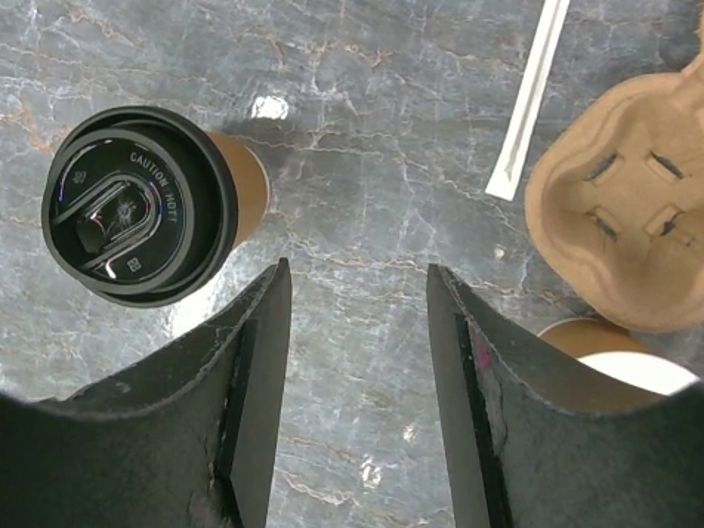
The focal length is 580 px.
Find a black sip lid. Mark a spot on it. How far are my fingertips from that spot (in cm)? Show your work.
Where the fingertips would meet: pixel (358, 279), depth: about 14.9 cm
Black sip lid: pixel (139, 197), depth: about 23.9 cm
Forward = object depth - fingertip depth = 23.9 - 14.9 = 9.0 cm
Right of the fingertips: about -9.2 cm
Down from the fingertips: about -2.1 cm
Straight-line distance = sqrt(forward^2 + right^2 + down^2) = sqrt(9.0^2 + (-9.2)^2 + (-2.1)^2) = 13.0 cm
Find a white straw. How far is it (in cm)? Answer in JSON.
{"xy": [508, 170], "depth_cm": 31.1}
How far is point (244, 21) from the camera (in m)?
0.33
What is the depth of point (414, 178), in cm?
32.2
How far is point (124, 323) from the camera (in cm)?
36.3
